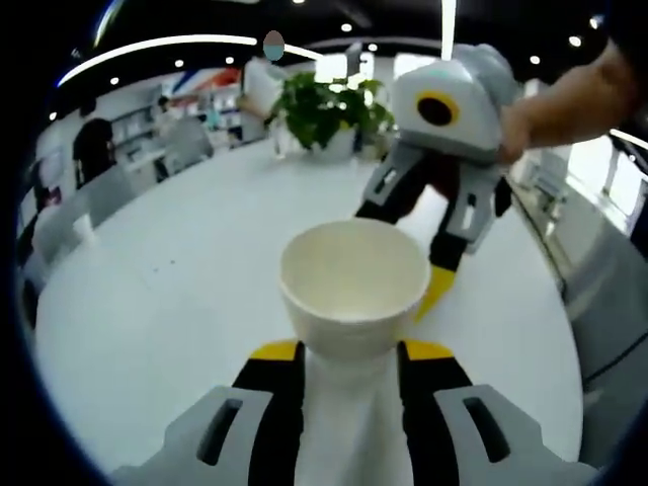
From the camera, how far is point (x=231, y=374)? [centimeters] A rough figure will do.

15 cm.

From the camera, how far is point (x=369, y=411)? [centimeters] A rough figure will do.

13 cm.

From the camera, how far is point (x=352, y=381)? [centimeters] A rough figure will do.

15 cm.

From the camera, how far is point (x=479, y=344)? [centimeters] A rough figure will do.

17 cm.

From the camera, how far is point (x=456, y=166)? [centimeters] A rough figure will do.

14 cm.

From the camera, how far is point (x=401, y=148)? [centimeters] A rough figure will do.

16 cm.

